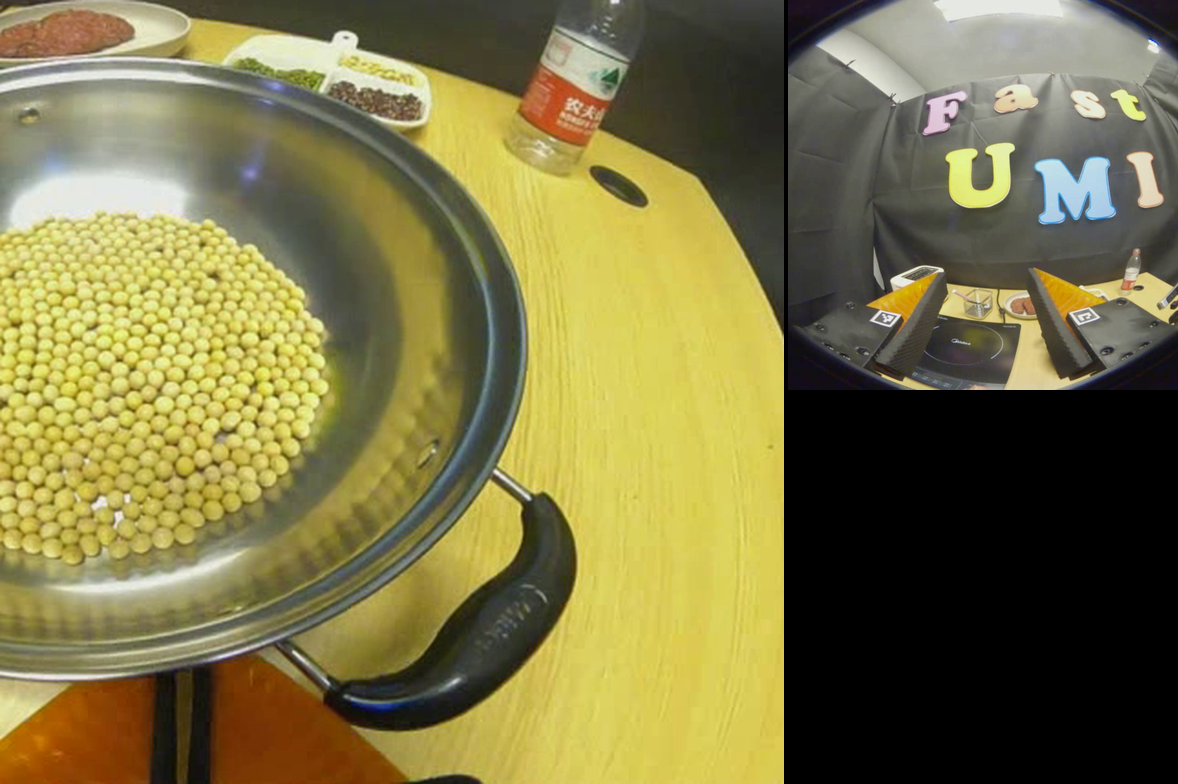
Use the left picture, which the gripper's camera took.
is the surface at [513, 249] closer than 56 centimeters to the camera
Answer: yep
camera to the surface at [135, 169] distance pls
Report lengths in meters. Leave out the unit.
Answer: 0.213
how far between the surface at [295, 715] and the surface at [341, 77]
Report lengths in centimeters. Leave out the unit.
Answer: 46.7
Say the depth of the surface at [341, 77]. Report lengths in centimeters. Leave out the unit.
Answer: 40.7
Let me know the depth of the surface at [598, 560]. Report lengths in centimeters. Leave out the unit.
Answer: 22.3
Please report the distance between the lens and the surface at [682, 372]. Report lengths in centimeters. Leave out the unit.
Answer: 32.1
